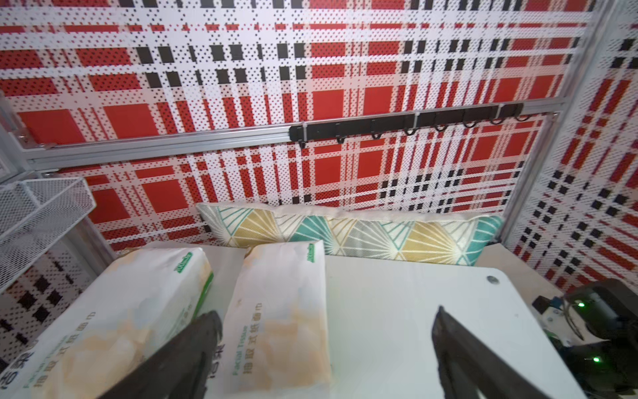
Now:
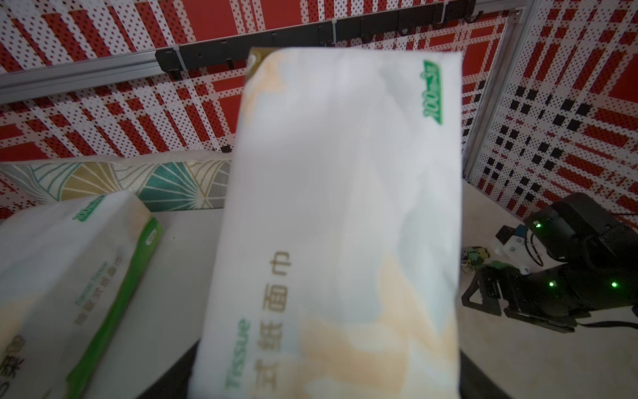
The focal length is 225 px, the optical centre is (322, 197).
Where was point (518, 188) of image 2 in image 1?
[557, 260]
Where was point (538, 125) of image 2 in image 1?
[576, 206]
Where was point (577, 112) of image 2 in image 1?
[615, 200]
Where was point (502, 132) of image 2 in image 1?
[540, 206]
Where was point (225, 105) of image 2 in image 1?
[317, 164]
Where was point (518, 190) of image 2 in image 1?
[557, 261]
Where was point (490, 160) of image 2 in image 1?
[528, 229]
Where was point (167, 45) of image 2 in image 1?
[293, 121]
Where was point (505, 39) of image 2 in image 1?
[544, 131]
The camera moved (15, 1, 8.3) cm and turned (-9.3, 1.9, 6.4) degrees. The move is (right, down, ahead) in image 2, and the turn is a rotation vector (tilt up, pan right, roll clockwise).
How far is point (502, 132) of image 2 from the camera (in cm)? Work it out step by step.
In image 1: (540, 206)
Lens distortion: small
Corrected for the turn = (540, 206) rotated by (9.3, -1.9, -6.4) degrees = (527, 146)
Disparity in x = 527 - 502 = 25 px
Pixels from centre = 527 - 322 = 205 px
Depth = (focal length * move right - pixels from centre * move ahead) / disparity = (225 * 15 - 205 * 8.3) / 25 = (3375 - 1701.5) / 25 = 1673.5 / 25 = 66.9 cm
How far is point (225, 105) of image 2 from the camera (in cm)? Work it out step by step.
In image 1: (317, 164)
Lens distortion: small, but non-square pixels can throw off triangulation
Estimated depth ~ 44.0 cm
